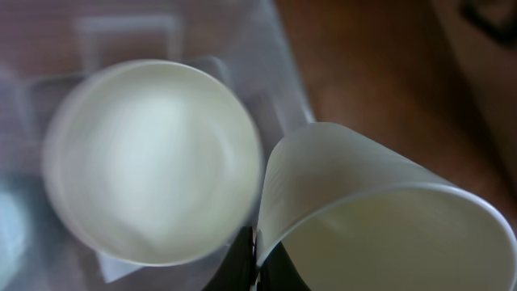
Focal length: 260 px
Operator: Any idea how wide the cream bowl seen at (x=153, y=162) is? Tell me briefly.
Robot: It measures about 0.204 m.
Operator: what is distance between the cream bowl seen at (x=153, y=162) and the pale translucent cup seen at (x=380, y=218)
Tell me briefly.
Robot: My estimate is 0.248 m.
